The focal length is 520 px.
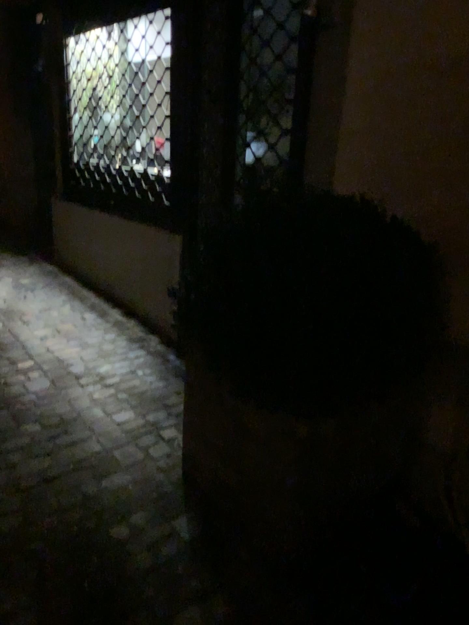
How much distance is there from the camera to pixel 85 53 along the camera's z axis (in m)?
3.53

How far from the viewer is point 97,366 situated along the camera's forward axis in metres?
2.75

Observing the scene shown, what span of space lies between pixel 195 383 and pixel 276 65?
139 cm

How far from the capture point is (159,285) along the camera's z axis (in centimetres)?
317

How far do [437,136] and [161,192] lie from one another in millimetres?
1775

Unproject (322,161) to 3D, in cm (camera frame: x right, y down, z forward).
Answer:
(36, -58, 208)

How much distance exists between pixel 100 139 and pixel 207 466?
8.58 feet

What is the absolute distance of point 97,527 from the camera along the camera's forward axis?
1711 millimetres

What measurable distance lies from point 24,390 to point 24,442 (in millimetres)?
421

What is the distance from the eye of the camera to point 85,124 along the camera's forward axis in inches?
145

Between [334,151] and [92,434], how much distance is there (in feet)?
5.01

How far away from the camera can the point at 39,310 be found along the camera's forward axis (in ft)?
10.9

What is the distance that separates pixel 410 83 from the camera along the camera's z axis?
171 cm

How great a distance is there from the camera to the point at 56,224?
4.41 meters

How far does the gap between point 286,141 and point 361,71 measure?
414 millimetres

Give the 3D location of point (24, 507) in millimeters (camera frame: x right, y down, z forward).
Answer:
(-716, 693, 1764)

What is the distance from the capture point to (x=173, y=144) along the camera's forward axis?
2.81m

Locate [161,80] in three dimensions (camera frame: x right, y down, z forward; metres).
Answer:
(-0.40, -1.23, 2.82)
